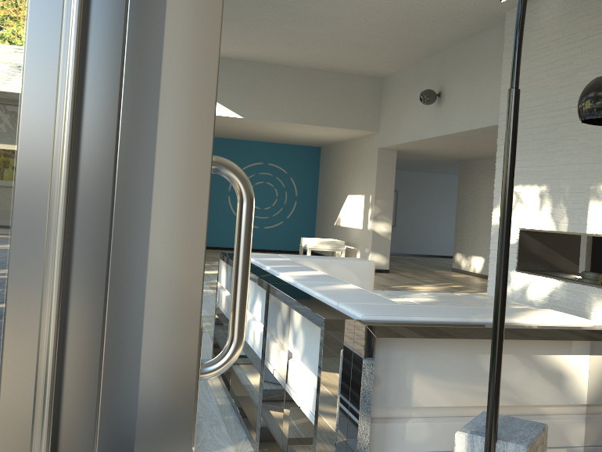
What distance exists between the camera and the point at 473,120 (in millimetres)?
7754

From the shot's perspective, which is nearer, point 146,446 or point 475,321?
point 146,446

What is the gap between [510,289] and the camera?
649 centimetres

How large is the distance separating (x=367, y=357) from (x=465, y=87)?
674 cm

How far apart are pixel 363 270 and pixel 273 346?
148 centimetres

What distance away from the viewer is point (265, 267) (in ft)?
10.6

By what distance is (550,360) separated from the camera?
2.00m

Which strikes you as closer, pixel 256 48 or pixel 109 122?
pixel 109 122

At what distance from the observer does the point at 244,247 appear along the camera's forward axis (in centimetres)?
74

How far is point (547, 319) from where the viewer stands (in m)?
2.02

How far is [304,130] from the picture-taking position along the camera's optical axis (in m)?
11.4

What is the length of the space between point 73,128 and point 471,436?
3.75ft

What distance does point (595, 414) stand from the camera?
1992 mm

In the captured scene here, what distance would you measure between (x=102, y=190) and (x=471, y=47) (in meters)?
7.83

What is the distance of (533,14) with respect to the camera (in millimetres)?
6359

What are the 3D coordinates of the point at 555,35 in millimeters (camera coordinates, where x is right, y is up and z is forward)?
(2252, 1684, 5985)

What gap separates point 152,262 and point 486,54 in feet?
24.4

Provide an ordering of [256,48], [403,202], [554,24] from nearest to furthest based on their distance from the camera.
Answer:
[554,24] → [256,48] → [403,202]

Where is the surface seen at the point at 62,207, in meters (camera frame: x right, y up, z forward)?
(-0.20, 0.02, 0.61)

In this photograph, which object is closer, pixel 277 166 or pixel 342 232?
pixel 342 232

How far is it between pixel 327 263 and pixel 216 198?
9.95 meters

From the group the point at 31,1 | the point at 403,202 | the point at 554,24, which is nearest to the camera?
the point at 31,1

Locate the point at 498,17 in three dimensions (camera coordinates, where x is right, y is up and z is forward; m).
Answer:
(2.06, 2.17, 7.07)
